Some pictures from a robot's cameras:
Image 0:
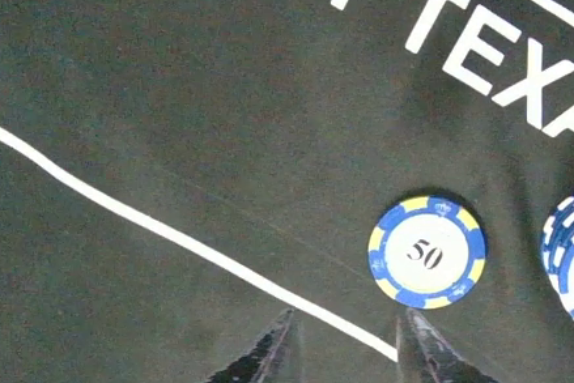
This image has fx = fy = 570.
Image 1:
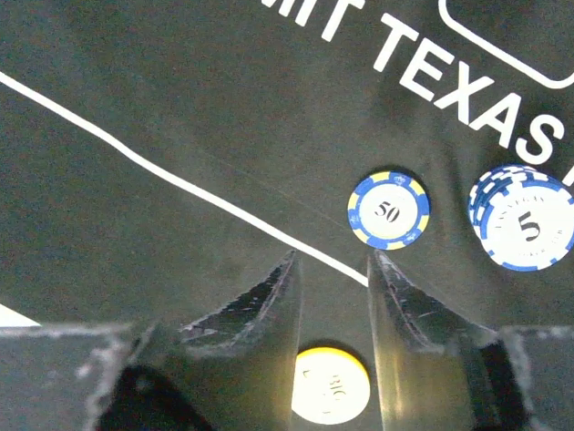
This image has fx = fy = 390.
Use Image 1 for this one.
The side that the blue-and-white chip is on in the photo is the right.
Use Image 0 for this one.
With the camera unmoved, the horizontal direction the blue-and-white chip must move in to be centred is left.
